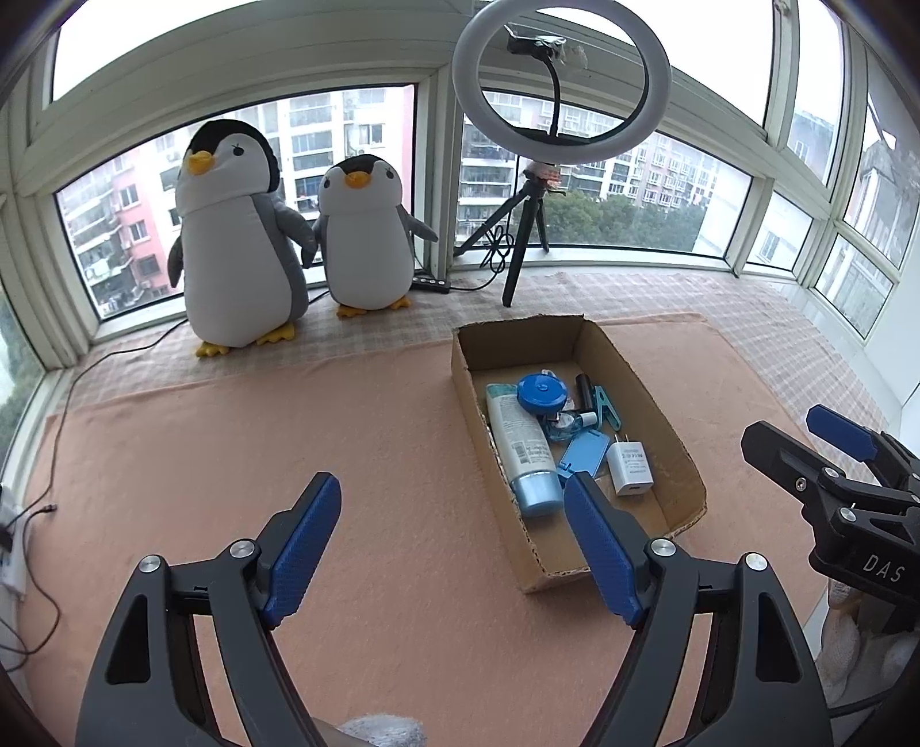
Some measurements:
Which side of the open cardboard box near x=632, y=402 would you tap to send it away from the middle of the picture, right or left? Left
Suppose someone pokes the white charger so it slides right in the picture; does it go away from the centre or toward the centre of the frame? Away from the centre
